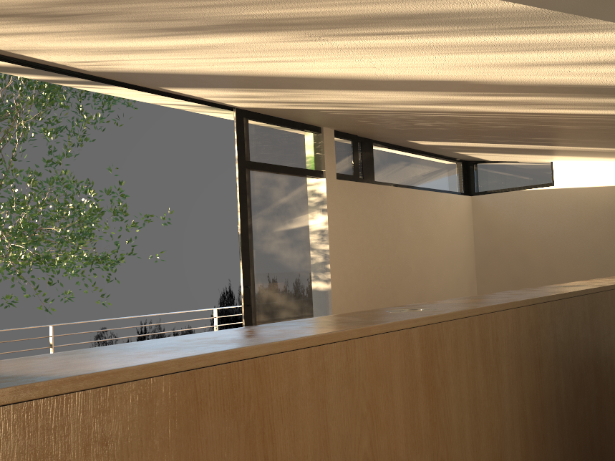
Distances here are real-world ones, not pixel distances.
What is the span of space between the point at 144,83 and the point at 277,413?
3.82m

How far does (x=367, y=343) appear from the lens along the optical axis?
1313mm

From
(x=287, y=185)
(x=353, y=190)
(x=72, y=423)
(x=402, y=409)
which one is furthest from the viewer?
(x=353, y=190)

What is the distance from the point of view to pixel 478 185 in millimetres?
8305

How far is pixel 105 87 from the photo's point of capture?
491 centimetres

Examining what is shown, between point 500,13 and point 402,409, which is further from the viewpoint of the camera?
point 500,13

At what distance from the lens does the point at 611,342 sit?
2534 millimetres

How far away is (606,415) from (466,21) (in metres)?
1.65

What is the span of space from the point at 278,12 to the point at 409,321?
162 cm

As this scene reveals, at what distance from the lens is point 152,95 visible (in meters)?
5.09

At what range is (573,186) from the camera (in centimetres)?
739

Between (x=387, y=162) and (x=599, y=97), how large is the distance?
348 cm

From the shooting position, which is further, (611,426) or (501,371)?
(611,426)

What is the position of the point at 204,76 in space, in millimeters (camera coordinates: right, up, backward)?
(-652, 977, -4089)

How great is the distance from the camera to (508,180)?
8.02 m

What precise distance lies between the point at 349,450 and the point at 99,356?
1.68ft

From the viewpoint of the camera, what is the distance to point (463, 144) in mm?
6570

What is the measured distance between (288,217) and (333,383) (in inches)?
177

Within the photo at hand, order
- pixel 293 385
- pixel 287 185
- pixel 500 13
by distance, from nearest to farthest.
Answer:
pixel 293 385 → pixel 500 13 → pixel 287 185

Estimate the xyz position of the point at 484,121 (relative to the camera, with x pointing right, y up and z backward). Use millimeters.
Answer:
(1395, 861, -4922)

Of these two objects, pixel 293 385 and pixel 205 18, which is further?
pixel 205 18

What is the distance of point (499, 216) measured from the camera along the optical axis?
8.01 metres

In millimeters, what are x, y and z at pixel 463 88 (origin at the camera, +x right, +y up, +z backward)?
(933, 849, -3740)
